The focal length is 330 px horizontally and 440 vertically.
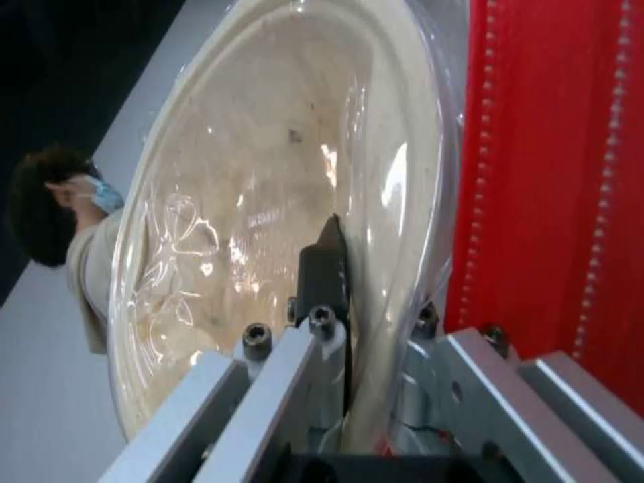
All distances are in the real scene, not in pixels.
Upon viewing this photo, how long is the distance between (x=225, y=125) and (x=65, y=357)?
3003mm

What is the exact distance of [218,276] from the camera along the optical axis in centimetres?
18.9

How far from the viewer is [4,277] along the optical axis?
2.59 metres

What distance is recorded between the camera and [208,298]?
186 millimetres

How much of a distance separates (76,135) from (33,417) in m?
2.07

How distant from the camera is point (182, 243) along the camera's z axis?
0.641 ft

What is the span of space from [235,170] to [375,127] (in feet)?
0.33

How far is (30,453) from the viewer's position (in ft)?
7.12

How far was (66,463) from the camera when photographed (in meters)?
2.17

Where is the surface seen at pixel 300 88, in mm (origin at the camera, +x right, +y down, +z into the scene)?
(-11, -61, 168)

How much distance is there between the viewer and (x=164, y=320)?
18.3 cm

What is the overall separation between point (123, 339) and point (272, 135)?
11.9 centimetres

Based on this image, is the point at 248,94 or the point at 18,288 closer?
the point at 248,94

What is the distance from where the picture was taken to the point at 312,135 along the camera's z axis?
171mm

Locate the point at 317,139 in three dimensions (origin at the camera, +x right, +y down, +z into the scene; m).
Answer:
(-0.002, -0.042, 0.169)

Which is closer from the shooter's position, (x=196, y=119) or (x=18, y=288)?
(x=196, y=119)

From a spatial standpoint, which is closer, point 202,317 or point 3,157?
point 202,317

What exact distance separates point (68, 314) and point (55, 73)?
5.833ft

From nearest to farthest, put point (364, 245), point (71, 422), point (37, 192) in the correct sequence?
point (364, 245), point (37, 192), point (71, 422)

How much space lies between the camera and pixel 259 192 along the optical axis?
18.9cm

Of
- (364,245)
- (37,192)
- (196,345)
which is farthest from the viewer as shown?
(37,192)

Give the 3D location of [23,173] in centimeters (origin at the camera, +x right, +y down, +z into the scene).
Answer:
(-76.2, -13.9, 81.8)

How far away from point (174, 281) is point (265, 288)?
0.06 m
